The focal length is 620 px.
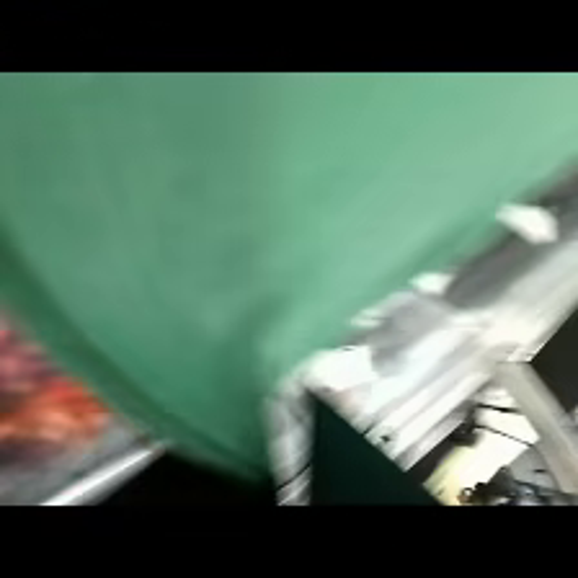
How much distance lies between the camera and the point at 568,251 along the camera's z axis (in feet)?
1.390
